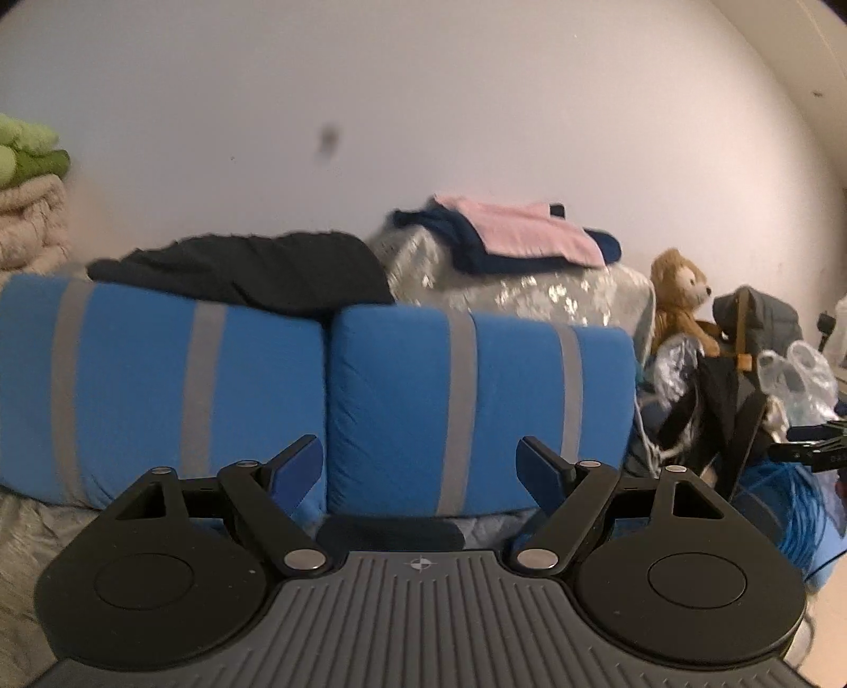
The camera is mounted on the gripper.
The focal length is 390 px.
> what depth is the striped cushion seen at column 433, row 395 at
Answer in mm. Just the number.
556
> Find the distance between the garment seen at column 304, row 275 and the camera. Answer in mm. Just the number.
554
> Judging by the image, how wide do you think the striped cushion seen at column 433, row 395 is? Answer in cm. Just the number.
32.4
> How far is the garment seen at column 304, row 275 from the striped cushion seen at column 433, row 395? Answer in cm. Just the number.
26.0
